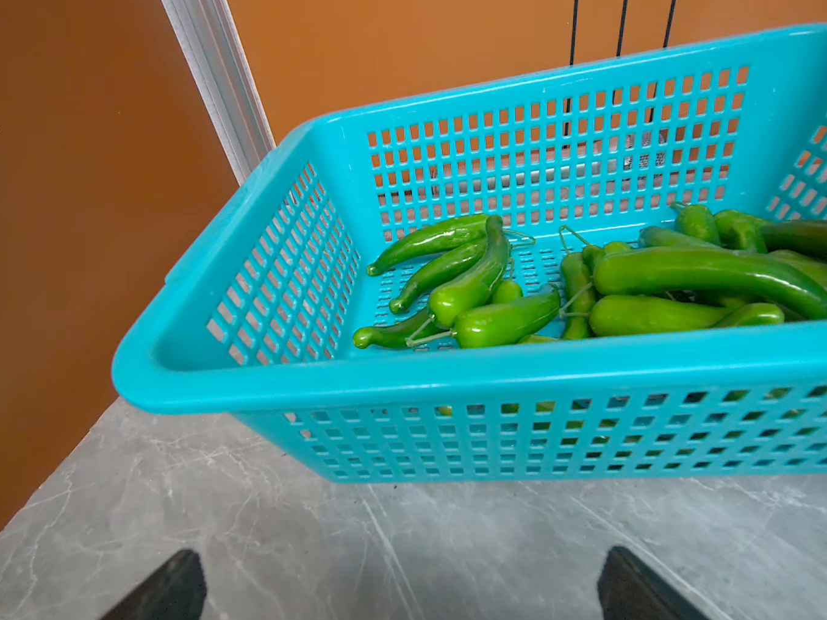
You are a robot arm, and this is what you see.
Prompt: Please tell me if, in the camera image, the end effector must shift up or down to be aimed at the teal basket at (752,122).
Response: up

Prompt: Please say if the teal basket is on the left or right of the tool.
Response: right

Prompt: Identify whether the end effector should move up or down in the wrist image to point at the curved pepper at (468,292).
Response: up

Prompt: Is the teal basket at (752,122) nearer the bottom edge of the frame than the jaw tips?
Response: no

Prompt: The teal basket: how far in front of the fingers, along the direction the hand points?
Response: 9.3 inches

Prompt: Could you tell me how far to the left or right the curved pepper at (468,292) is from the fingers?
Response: right: 1.3 inches

